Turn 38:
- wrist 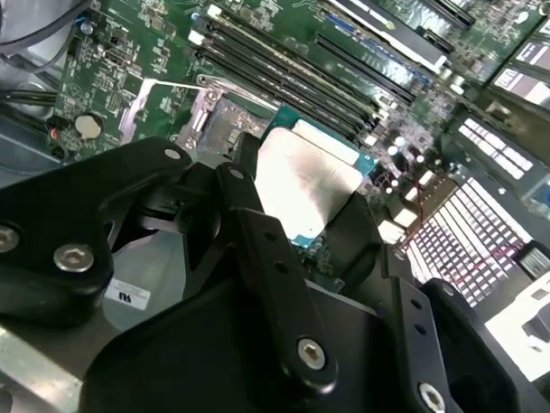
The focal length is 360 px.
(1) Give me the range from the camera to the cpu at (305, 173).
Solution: 142 mm.
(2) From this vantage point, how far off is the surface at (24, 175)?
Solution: 271 mm.
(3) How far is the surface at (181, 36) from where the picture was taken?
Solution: 255 mm.
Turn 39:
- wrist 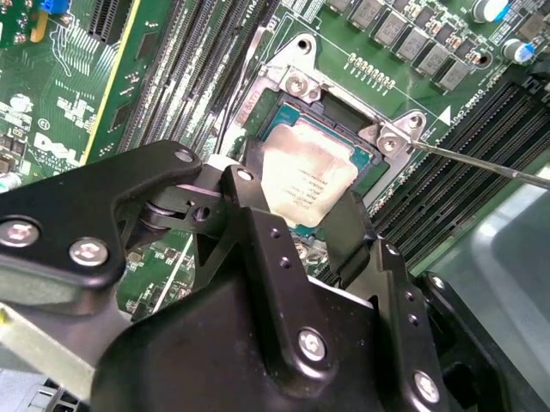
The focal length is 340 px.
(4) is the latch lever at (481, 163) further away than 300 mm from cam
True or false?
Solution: False.
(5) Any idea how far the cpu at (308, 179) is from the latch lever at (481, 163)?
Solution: 66 mm.
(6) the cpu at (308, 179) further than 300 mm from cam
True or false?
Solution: False.
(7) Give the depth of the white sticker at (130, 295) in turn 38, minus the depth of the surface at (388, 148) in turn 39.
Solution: 97 mm.
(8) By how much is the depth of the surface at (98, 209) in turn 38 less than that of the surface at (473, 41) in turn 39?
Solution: 52 mm.
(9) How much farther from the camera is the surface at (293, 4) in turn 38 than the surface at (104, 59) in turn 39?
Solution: 108 mm.
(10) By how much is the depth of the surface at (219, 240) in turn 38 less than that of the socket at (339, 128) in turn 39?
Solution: 51 mm.
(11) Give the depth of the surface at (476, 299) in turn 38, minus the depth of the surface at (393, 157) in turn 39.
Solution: 68 mm.
